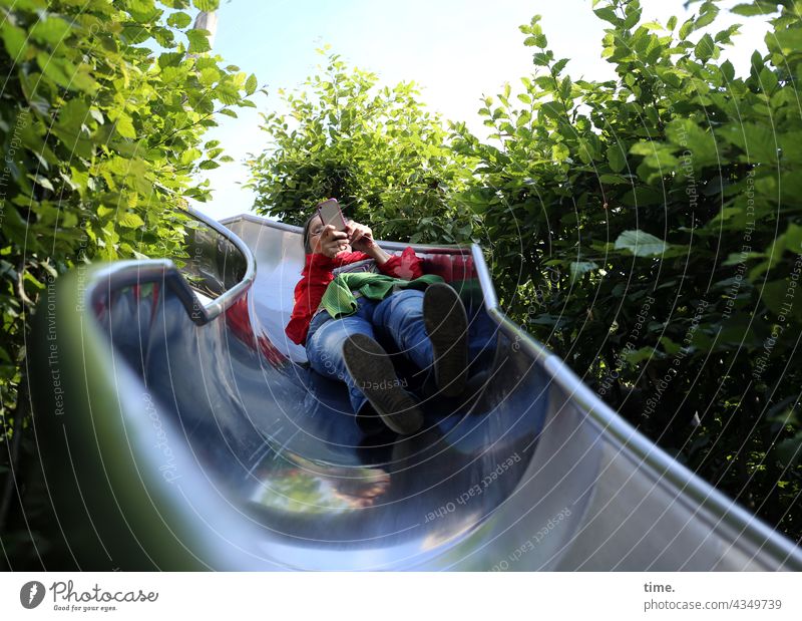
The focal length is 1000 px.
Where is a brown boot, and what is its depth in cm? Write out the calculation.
Position in the image: (447, 337)
Opposite edges: (439, 283), (455, 395)
Size in the image = √((455 − 439)² + (395 − 283)²) = 113 px
Physical size ≈ 28.6 cm
Depth = focal length × physical size ÷ size in the image = 1000 × 28.6 ÷ 113 = 253.1 cm
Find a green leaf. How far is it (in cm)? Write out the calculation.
Position in the image: (641, 244)
Opposite edges: (616, 240), (667, 248)
Size in the image = √((667 − 616)² + (248 − 240)²) = 52 px
Physical size ≈ 9.8 cm
Depth = focal length × physical size ÷ size in the image = 1000 × 9.8 ÷ 52 = 188.5 cm
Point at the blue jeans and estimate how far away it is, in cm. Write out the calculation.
Position in the image: (372, 325)
Opposite edges: (307, 357), (422, 317)
Size in the image = √((422 − 307)² + (357 − 317)²) = 122 px
Physical size ≈ 34.9 cm
Depth = focal length × physical size ÷ size in the image = 1000 × 34.9 ÷ 122 = 286.1 cm
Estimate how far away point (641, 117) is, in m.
2.320
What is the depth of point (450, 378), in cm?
256.6
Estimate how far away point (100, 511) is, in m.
1.750
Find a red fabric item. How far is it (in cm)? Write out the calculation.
Position in the image: (325, 276)
Opposite edges: (284, 329), (412, 249)
Size in the image = √((412 − 284)² + (329 − 249)²) = 151 px
Physical size ≈ 49.7 cm
Depth = focal length × physical size ÷ size in the image = 1000 × 49.7 ÷ 151 = 329.1 cm
